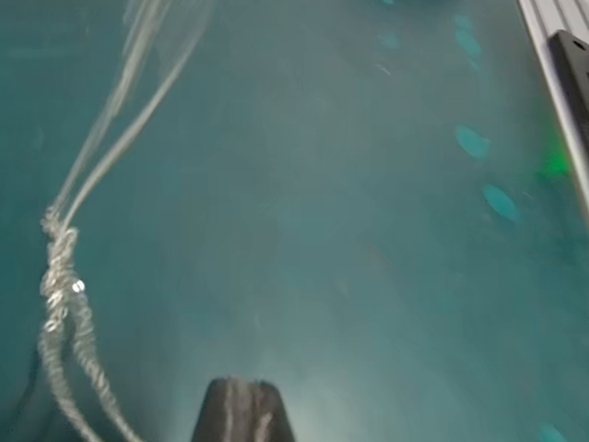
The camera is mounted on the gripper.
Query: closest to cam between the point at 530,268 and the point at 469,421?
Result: point at 469,421
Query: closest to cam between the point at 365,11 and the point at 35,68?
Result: point at 35,68
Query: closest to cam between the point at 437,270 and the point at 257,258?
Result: point at 257,258
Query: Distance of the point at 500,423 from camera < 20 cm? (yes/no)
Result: yes
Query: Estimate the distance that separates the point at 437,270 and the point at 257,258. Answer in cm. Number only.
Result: 7.1
